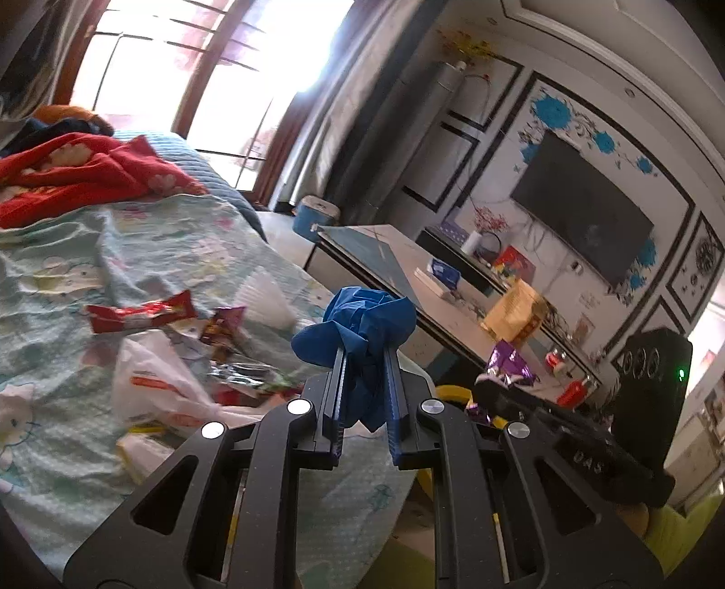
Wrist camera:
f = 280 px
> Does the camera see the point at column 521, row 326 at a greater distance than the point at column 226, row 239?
yes
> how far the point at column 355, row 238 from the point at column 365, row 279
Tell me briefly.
Straight line: 247 millimeters.
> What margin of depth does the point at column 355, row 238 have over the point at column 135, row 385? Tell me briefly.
About 1002 millimeters.
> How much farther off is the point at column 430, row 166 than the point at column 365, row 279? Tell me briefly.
by 1429 millimeters
